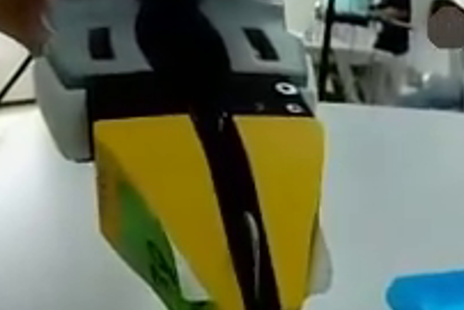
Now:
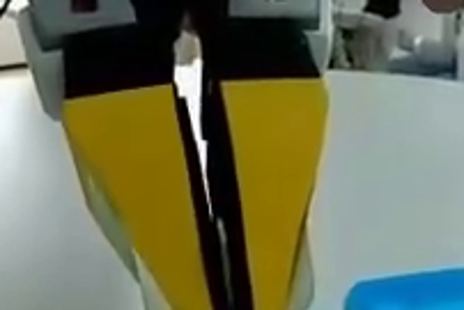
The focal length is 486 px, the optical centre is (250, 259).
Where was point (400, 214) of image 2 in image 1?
[421, 232]
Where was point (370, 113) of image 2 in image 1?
[381, 143]
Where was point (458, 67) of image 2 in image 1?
out of view
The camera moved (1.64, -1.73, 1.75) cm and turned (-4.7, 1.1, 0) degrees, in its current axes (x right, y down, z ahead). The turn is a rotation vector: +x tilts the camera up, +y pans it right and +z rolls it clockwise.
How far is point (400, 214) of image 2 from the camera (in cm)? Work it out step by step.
Match in image 1: (421, 232)
Lens distortion: too large to triangulate
Depth by eye ≈ 34.3 cm
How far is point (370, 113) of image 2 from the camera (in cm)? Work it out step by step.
Match in image 1: (381, 143)
Lens distortion: too large to triangulate
Depth by eye ≈ 55.9 cm
